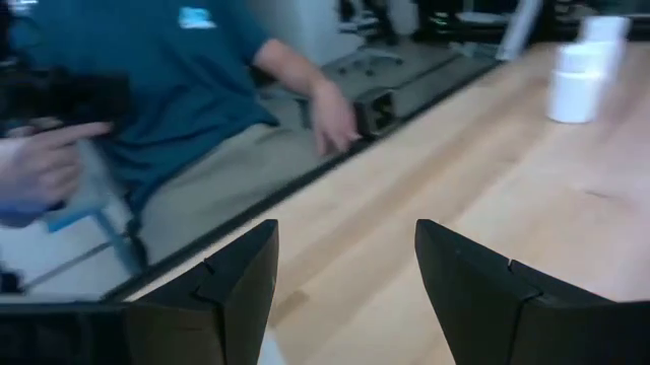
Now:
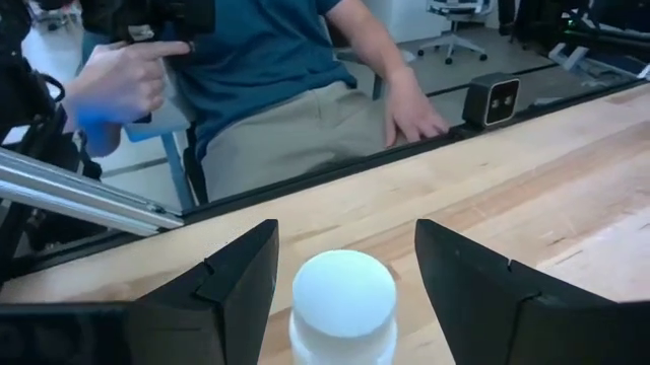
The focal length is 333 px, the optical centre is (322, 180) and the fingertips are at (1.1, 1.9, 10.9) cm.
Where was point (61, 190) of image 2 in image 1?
out of view
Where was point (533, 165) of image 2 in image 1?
[417, 162]
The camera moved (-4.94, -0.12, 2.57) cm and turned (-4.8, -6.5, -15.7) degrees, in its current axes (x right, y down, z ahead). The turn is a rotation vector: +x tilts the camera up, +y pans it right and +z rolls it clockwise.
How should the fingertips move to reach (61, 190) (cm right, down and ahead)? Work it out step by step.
In image 1: out of view, so can't triangulate
Depth ~ 19.5 cm
Right of the camera ~ -15.5 cm
Down from the camera ~ 0.6 cm
Offset = (right, down, depth) - fingertips = (-15.5, 0.6, 19.5) - (1.1, 1.9, 10.9) = (-16.6, -1.3, 8.6) cm
Between the fingers? no
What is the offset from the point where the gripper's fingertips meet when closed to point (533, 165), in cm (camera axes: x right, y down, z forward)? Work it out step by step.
In image 1: (417, 162)
Lens distortion: small
Corrected for the turn = (417, 162) rotated by (4.8, 6.5, 15.7) degrees = (465, 166)
Disparity in x = 465 - 533 = -68 px
Pixels from centre = 465 - 322 = 143 px
Depth = (focal length * move right - pixels from centre * move ahead) / disparity = (333 * (-4.94) - 143 * 2.57) / (-68) = (-1645.02 - 367.51) / (-68) = -2012.53 / (-68) = 29.6 cm
Right of the camera ~ 19.0 cm
Down from the camera ~ -1.3 cm
Offset = (right, down, depth) - fingertips = (19.0, -1.3, 29.6) - (1.1, 1.9, 10.9) = (17.9, -3.2, 18.7) cm
Between the fingers? no
